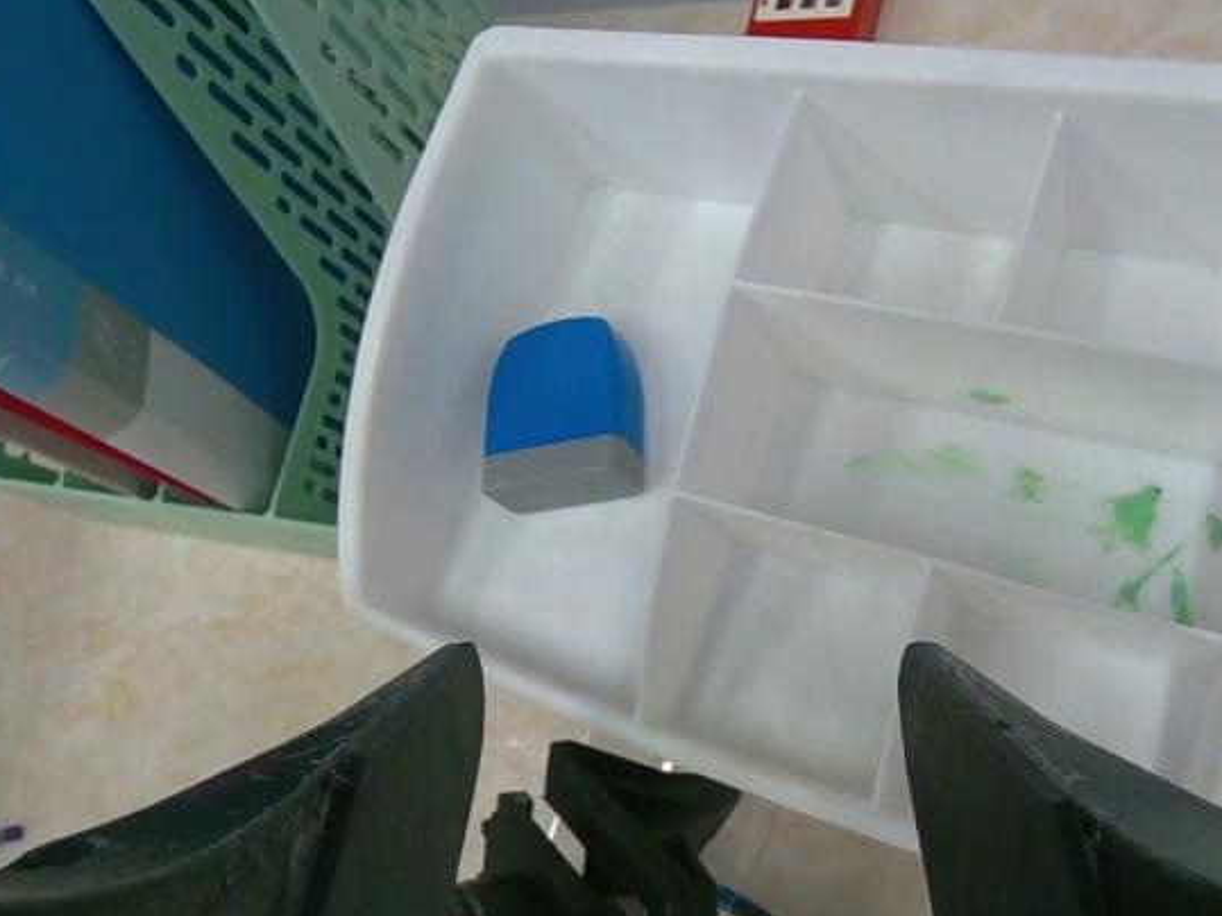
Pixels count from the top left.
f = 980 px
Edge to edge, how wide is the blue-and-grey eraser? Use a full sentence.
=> The blue-and-grey eraser has a width of 4.5 centimetres.
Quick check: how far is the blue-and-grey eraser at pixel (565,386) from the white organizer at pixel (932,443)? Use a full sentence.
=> Measured in 3D, the distance from the blue-and-grey eraser at pixel (565,386) to the white organizer at pixel (932,443) is 10.3 centimetres.
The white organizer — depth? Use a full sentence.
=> As far as I can tell, the white organizer is 25.8 centimetres from the camera.
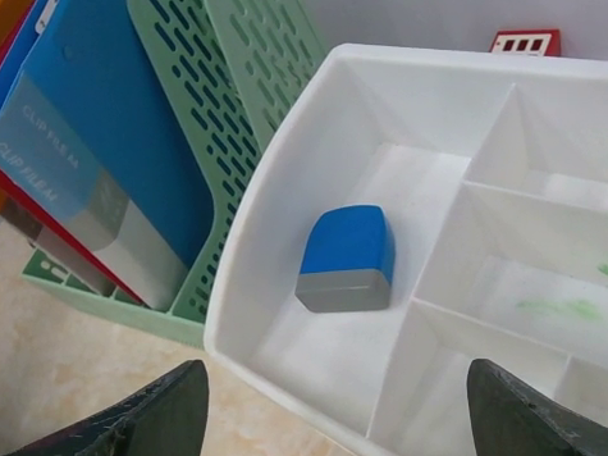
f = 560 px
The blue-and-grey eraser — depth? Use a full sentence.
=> As far as I can tell, the blue-and-grey eraser is 26.3 centimetres from the camera.
